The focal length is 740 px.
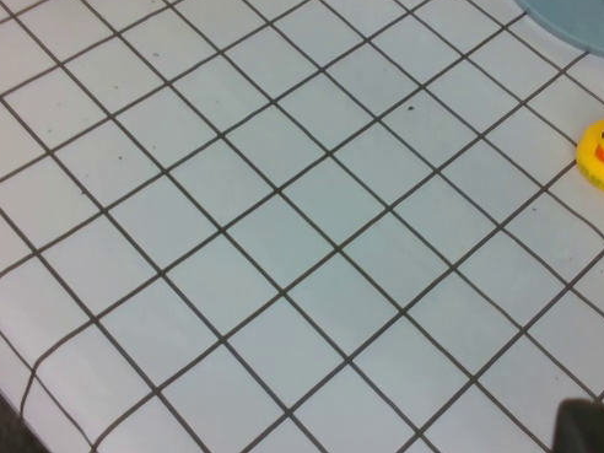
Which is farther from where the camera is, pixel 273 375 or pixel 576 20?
pixel 576 20

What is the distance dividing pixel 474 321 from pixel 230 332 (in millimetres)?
130

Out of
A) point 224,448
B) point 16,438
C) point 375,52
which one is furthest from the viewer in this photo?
point 16,438

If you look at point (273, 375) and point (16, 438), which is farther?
point (16, 438)

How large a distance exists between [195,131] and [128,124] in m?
0.04

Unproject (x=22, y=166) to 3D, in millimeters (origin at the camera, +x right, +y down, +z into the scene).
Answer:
(-153, -33, 412)

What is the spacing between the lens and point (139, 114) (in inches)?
17.22

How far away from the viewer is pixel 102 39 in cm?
46.2

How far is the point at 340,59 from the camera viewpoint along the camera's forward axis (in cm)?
47.7

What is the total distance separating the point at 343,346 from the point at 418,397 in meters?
0.04

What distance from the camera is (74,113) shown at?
0.43 metres

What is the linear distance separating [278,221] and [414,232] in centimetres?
7.7

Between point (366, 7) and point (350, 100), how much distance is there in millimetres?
80

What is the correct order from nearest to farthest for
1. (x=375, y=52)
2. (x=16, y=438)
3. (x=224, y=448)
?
(x=224, y=448), (x=375, y=52), (x=16, y=438)

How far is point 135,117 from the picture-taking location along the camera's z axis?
0.44m

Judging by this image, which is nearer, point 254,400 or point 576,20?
point 254,400

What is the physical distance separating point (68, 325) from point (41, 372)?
1.01 inches

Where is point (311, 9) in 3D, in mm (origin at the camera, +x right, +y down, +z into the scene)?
(6, -143, 495)

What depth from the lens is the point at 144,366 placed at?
0.36 metres

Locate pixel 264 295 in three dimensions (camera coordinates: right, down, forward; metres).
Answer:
(-0.020, 0.036, 0.389)

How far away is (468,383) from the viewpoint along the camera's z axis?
37.7cm

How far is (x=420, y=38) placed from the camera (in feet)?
1.62

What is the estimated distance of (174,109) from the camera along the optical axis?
0.44m
